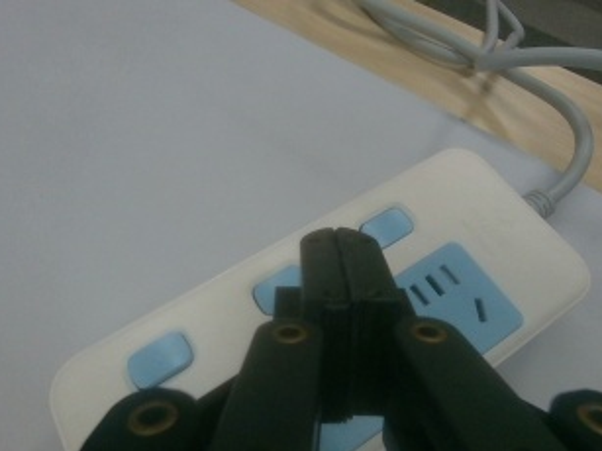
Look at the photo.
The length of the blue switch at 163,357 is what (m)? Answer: I'd say 0.019 m.
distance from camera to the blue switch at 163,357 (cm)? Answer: Depth: 12.6 cm.
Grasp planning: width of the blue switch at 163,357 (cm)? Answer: 1.2 cm, roughly.
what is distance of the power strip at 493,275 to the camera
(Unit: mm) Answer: Roughly 140 mm.
